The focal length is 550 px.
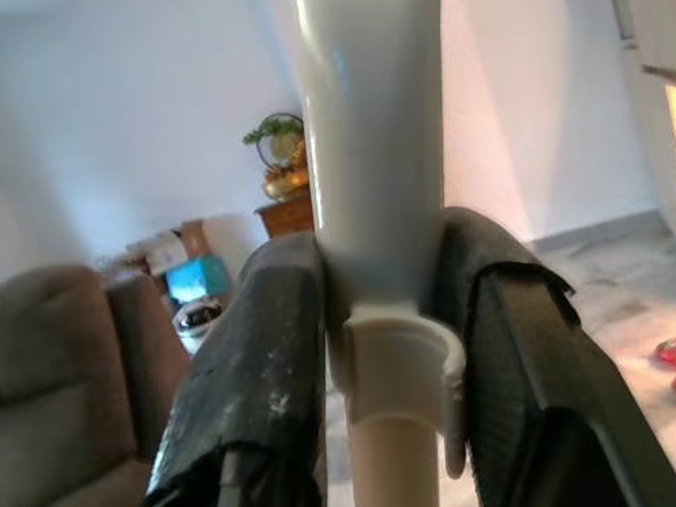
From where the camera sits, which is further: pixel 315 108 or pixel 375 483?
pixel 375 483

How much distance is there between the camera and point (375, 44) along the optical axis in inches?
2.88

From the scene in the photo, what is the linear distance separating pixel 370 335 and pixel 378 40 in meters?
0.040

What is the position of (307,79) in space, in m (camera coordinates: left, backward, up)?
(0.004, -0.078, 0.024)

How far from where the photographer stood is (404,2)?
7.1cm

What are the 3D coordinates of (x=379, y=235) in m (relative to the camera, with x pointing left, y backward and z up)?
(-0.006, -0.081, 0.003)

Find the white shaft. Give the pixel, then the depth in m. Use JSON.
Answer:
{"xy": [375, 207], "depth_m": 0.080}

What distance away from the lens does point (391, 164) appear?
7.9 cm

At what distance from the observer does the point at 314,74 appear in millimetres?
76

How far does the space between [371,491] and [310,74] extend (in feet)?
0.246

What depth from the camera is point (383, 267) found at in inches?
3.23

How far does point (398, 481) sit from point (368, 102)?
0.213 feet

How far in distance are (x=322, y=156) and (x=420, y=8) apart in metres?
0.024

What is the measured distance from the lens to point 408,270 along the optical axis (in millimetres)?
82

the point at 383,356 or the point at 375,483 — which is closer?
the point at 383,356

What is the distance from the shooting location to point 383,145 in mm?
78

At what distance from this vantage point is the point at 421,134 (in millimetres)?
80
